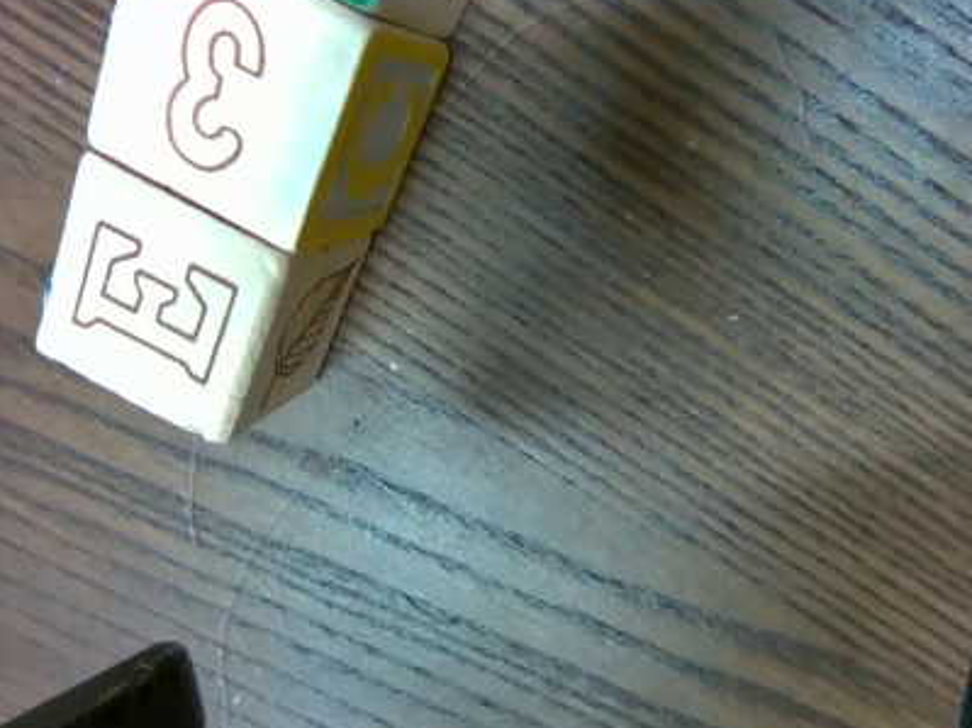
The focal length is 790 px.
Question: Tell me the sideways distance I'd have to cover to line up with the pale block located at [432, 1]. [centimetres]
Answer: 1.9 cm left

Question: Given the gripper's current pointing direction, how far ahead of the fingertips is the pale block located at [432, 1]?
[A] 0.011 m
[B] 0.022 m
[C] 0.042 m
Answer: C

